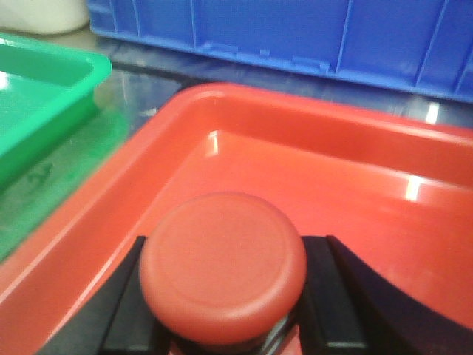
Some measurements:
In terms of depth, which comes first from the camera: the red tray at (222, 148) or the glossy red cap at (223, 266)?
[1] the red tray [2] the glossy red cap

2

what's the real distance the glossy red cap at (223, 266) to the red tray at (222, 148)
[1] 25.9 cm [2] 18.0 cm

2

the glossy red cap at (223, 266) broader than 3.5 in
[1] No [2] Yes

1

